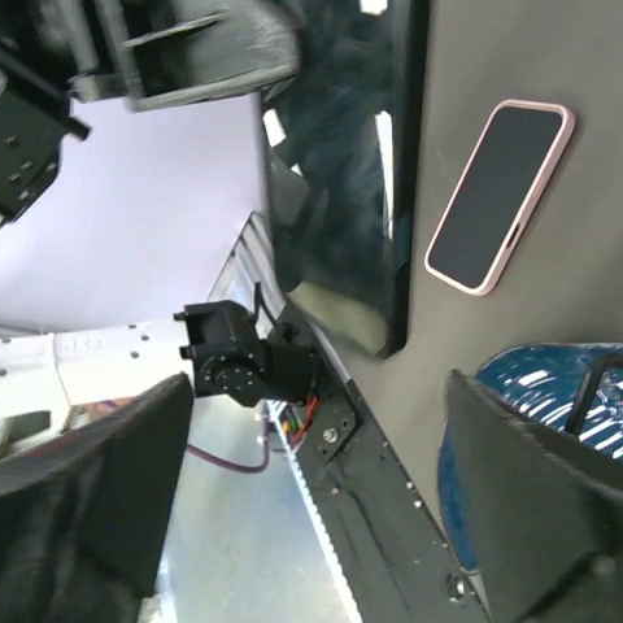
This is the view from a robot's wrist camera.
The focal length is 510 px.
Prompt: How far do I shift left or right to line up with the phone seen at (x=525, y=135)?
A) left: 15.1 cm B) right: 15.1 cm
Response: B) right: 15.1 cm

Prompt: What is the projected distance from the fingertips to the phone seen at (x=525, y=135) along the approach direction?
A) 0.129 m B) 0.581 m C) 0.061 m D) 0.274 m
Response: D) 0.274 m

